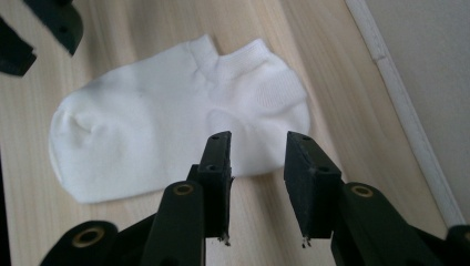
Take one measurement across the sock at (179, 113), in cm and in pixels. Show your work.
Physical size ≈ 16.4 cm
Edges: (49, 136), (305, 92)
Apparent size = √((305 - 49)² + (136 - 92)²) = 260 px
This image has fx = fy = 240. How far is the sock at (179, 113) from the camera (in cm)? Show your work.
Depth = focal length × physical size / apparent size = 240 × 16.4 / 260 = 15.1 cm
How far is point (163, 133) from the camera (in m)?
0.15
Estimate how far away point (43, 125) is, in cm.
15.7
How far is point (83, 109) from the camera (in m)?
0.16
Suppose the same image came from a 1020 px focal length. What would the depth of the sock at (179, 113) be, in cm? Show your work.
Depth = focal length × physical size / apparent size = 1020 × 16.4 / 260 = 64.3 cm
